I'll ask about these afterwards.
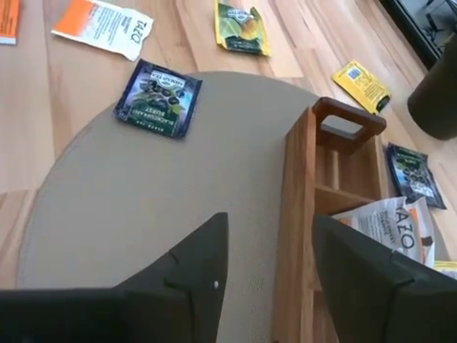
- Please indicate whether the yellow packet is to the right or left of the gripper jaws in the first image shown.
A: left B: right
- B
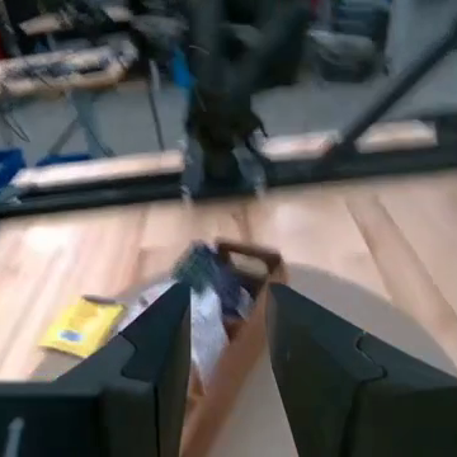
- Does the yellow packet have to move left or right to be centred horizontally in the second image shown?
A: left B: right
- B
